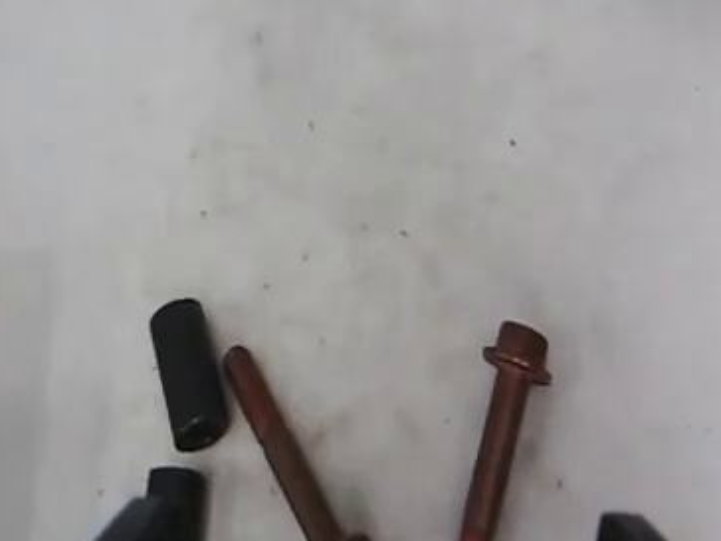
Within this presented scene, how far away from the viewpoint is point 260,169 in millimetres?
278

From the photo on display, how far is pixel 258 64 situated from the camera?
0.950 ft

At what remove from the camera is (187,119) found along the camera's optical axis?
290mm

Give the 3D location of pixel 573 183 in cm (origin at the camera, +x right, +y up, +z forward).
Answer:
(5.5, 2.2, 25.1)

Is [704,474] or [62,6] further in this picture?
[62,6]

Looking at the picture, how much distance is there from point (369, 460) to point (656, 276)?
0.084m

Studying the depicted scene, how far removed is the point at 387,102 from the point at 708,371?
0.112 metres

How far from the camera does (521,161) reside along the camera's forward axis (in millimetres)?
257

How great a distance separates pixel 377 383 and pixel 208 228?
0.068 meters

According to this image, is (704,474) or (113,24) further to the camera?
(113,24)

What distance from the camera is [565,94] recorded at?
26.0 centimetres

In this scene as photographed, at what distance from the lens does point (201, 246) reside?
27.4 cm

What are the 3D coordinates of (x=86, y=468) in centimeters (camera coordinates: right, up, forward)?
(-7.3, -5.3, 26.1)

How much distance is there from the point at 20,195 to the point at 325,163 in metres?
0.096

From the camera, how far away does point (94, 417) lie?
0.266m

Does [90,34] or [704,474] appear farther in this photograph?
[90,34]

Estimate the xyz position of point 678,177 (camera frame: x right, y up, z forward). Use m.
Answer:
(0.080, 0.023, 0.245)

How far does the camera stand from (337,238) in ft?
0.864

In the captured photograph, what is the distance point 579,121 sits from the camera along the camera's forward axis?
0.256 meters

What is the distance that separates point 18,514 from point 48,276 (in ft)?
0.220

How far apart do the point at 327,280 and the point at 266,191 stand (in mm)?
34
